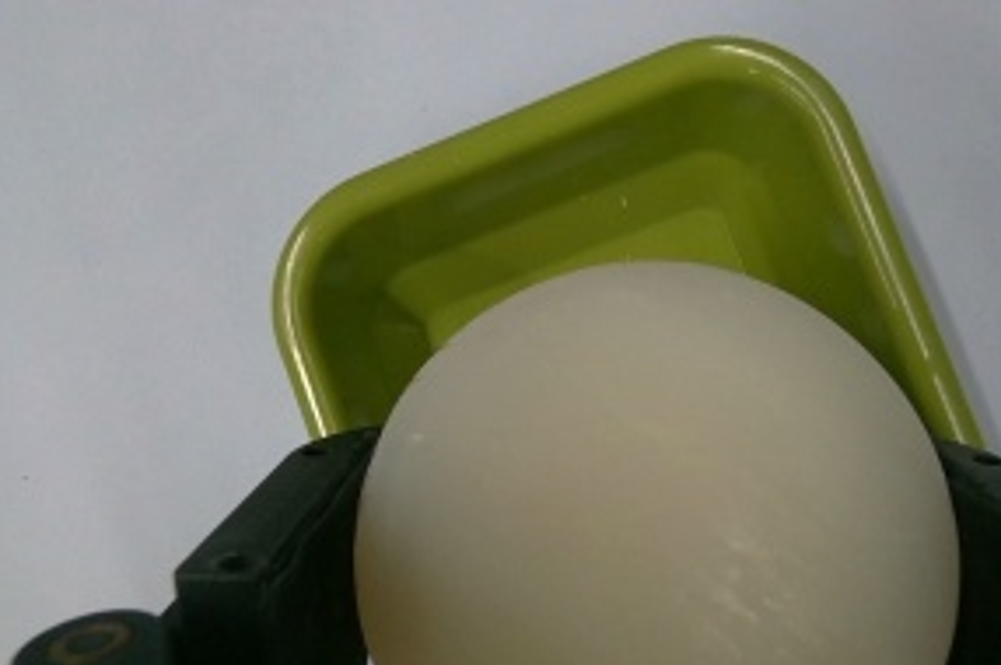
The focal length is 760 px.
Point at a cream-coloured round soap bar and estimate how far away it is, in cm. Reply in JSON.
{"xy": [659, 558], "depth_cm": 7.1}
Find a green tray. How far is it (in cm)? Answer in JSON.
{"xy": [691, 159], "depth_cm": 12.8}
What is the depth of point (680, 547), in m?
0.071
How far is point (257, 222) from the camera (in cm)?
15.4
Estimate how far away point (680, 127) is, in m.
0.121
